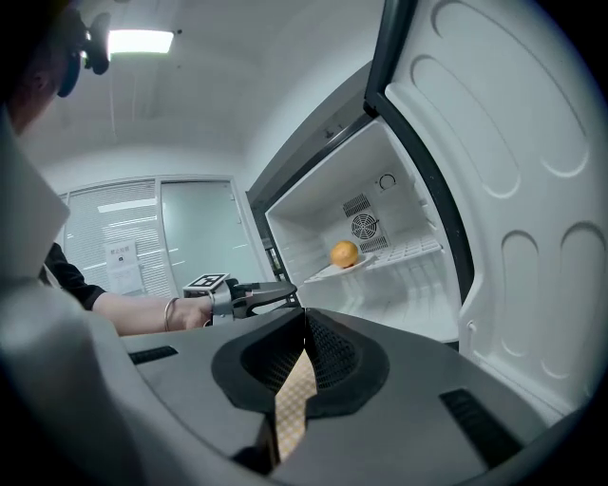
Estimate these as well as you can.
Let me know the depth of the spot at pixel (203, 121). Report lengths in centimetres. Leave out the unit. 160.1
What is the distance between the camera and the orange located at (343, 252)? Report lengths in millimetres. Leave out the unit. 339
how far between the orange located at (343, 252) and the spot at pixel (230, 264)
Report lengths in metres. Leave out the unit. 1.570
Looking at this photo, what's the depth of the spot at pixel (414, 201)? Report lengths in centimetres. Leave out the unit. 33.4
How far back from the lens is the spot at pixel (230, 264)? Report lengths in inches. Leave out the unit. 61.3
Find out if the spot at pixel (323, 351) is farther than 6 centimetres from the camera yep
